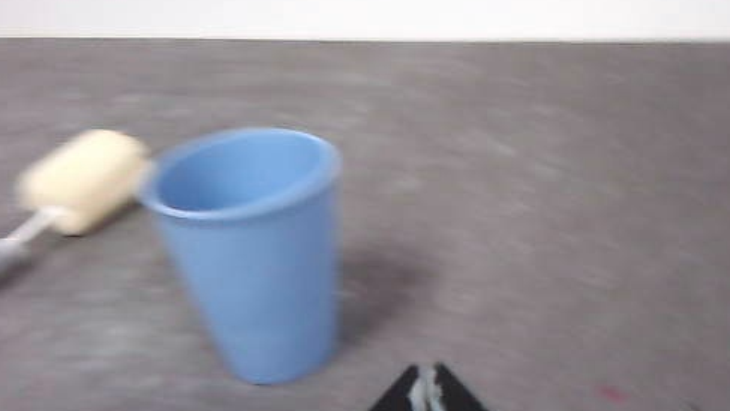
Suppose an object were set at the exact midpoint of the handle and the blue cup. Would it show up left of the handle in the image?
no

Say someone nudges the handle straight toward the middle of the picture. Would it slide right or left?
right

